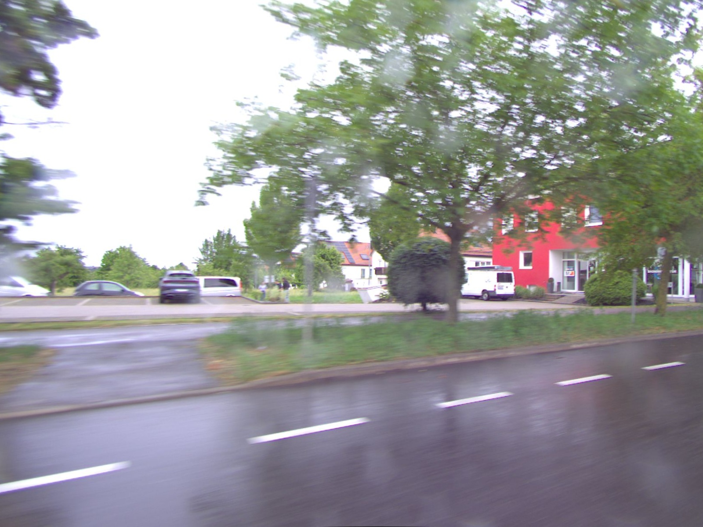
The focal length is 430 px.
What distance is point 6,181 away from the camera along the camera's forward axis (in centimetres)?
616

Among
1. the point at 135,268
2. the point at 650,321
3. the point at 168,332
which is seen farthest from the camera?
the point at 135,268

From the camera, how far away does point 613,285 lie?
23182 mm

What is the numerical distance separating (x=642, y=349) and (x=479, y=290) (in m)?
22.7

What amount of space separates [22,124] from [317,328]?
6.27 metres

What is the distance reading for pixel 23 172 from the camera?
6.17m

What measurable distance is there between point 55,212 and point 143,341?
98.0 inches

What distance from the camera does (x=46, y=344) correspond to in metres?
7.50

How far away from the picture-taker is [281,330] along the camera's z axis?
7931 millimetres

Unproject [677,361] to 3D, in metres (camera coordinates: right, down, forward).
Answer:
(5.30, 1.53, 6.70)

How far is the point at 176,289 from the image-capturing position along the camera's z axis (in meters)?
20.5

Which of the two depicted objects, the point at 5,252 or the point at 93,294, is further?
the point at 93,294

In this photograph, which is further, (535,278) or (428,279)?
(535,278)

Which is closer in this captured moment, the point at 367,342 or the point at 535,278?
the point at 367,342

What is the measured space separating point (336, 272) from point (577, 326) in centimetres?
4385

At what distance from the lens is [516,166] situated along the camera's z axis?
303 inches

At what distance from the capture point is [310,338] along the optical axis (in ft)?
21.1

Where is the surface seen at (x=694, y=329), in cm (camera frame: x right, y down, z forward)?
(843, 155, 1009)

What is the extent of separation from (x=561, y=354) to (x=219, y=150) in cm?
708

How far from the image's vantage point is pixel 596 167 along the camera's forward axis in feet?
26.1

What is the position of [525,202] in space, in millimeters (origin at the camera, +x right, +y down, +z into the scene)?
(3925, -1315, 9500)

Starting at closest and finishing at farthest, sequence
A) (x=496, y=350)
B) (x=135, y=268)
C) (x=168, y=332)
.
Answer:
(x=496, y=350), (x=168, y=332), (x=135, y=268)

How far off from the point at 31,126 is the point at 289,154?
4.77 metres
